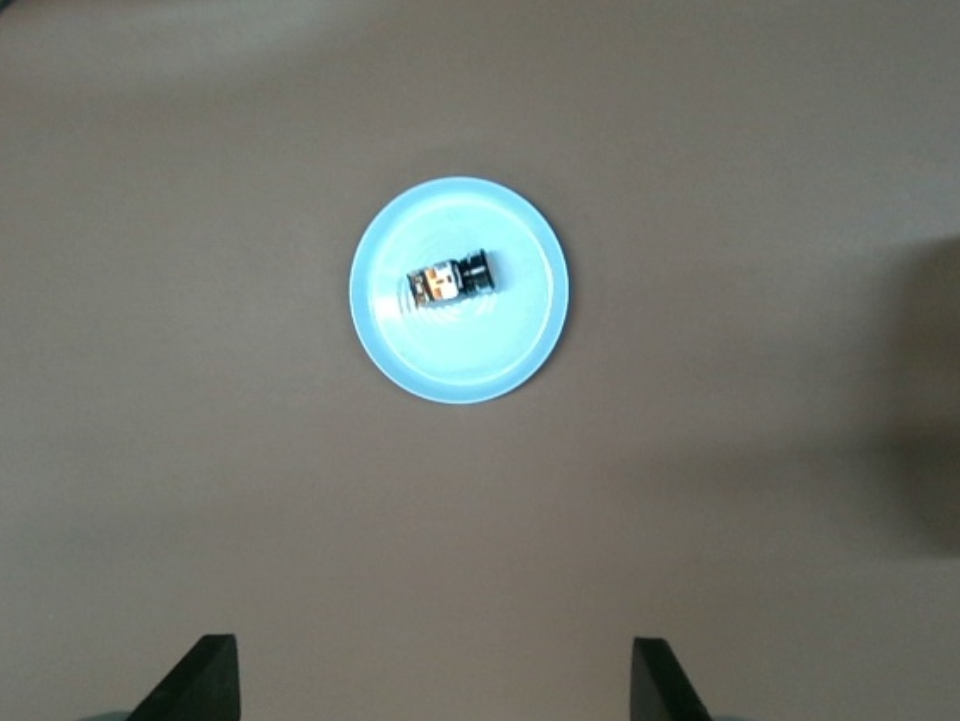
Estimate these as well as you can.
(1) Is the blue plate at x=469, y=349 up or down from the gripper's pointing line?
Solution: up
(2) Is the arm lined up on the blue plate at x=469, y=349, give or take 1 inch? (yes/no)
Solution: no
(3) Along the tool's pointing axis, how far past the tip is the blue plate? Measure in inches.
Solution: 16.5 inches
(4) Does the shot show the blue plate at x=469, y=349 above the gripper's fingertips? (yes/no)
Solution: yes
